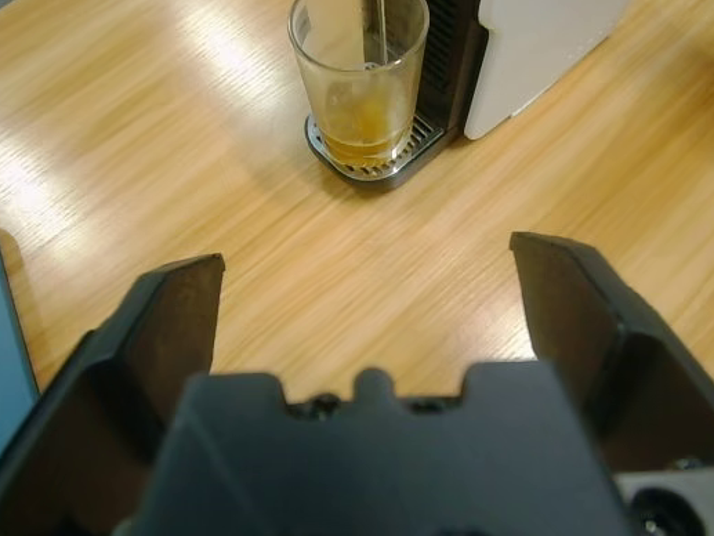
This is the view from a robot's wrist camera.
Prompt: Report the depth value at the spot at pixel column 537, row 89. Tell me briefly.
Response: Close to 31.0 cm.

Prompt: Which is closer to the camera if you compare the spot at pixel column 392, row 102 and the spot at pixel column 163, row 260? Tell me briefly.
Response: Going with the spot at pixel column 392, row 102.

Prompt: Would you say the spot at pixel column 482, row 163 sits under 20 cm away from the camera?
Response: no

